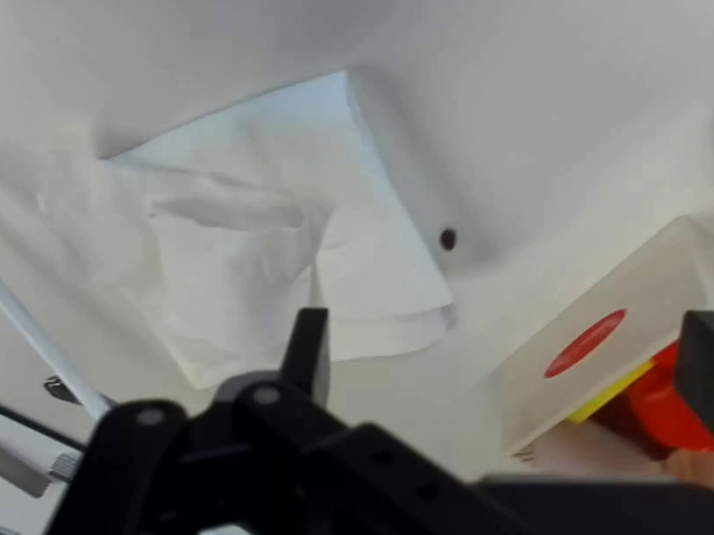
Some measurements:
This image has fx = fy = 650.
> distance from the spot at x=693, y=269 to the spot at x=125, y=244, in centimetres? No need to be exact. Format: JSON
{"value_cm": 27}
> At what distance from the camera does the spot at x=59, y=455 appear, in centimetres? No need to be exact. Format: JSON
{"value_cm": 51}
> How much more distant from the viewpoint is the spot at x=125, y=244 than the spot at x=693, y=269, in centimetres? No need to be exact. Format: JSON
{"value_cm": 9}
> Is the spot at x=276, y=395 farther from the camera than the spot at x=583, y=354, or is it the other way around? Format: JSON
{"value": "spot at x=583, y=354"}
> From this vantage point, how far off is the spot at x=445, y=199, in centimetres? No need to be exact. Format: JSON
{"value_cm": 31}
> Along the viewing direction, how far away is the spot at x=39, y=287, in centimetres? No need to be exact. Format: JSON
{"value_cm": 40}
